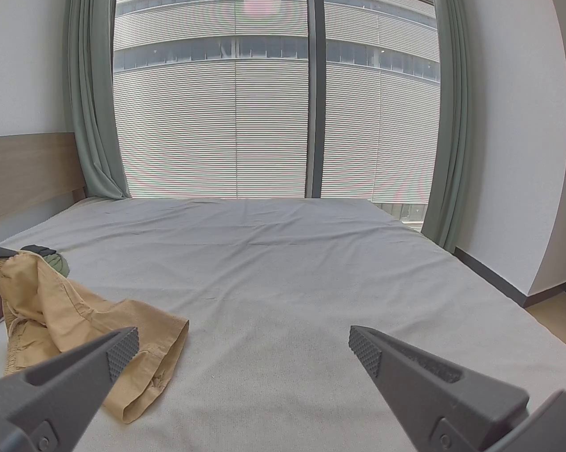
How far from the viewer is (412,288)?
595mm

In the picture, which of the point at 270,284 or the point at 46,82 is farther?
the point at 46,82

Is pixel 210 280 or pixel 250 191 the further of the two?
pixel 250 191

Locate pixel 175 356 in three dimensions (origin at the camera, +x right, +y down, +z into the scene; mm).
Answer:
(-181, 235, 348)

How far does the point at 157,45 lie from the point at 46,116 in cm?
85.8

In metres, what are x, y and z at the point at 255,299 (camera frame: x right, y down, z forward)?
(-0.062, 0.174, 0.533)

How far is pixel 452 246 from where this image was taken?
4.955 feet

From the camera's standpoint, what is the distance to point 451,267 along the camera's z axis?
0.71 meters

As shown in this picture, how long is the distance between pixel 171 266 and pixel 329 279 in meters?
0.46

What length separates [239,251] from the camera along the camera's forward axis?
0.76 metres

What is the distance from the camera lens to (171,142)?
133.6 centimetres

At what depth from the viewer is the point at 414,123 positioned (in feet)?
4.74

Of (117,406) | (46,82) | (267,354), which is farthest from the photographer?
(46,82)

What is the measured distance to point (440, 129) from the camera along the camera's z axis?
53.73 inches

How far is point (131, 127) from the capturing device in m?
1.24

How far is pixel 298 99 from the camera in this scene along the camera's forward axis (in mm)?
1416

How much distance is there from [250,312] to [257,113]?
1.30 m

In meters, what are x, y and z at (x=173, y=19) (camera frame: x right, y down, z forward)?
(-0.662, -1.366, 1.060)

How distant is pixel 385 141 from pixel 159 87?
154.5 cm

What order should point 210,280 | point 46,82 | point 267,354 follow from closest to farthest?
point 267,354, point 210,280, point 46,82

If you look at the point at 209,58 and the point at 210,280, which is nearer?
the point at 210,280

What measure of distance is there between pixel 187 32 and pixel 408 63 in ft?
4.96

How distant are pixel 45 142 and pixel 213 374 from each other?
1520mm
